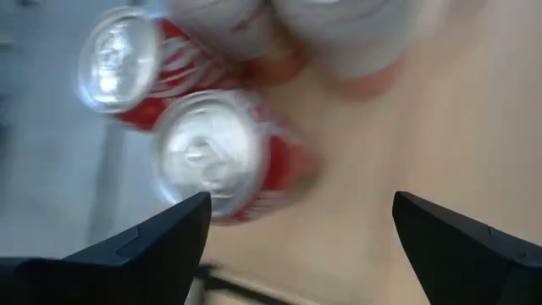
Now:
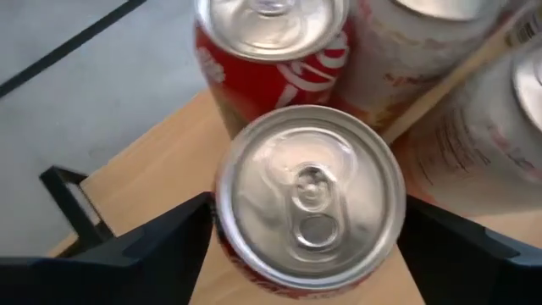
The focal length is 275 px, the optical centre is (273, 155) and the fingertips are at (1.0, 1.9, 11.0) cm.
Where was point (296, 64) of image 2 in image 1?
[158, 85]
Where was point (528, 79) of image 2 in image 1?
out of view
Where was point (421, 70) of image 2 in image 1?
[245, 9]
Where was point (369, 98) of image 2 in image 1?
[253, 46]
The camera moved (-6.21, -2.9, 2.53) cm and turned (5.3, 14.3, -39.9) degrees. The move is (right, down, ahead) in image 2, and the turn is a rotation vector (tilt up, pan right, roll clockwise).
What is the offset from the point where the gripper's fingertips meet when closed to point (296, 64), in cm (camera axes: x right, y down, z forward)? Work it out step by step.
Match in image 1: (158, 85)
Lens distortion: small
Without the rotation = (158, 85) rotated by (-5.3, -14.3, 39.9) degrees = (152, 18)
Parallax in x = 152 - 296 = -144 px
Pixels from centre = 152 - 273 = -121 px
Depth = (focal length · move right - pixels from centre · move ahead) / parallax = (275 · (-6.21) - (-121) · 2.53) / (-144) = (-1707.75 - (-306.13)) / (-144) = -1401.62 / (-144) = 9.7 cm
Right of the camera = (x - centre x) · depth / focal length = (296 - 273) · 9.7 / 275 = 0.8 cm
Down from the camera = (y - centre y) · depth / focal length = (64 - 155) · 9.7 / 275 = -3.2 cm
From the fingertips = (right, down, depth) - fingertips = (0.8, -3.2, 9.7) - (1.0, 1.9, 11.0) = (-0.2, -5.1, -1.3) cm
Between the fingers? no
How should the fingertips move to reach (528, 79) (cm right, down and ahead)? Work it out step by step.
Match in image 1: out of view, so can't triangulate
Estimated depth ≈ 9.3 cm
Right of the camera = (x - centre x) · depth / focal length = (528 - 273) · 9.3 / 275 = 8.6 cm
Down from the camera = (y - centre y) · depth / focal length = (79 - 155) · 9.3 / 275 = -2.6 cm
From the fingertips = (right, down, depth) - fingertips = (8.6, -2.6, 9.3) - (1.0, 1.9, 11.0) = (7.6, -4.5, -1.7) cm
Between the fingers? no
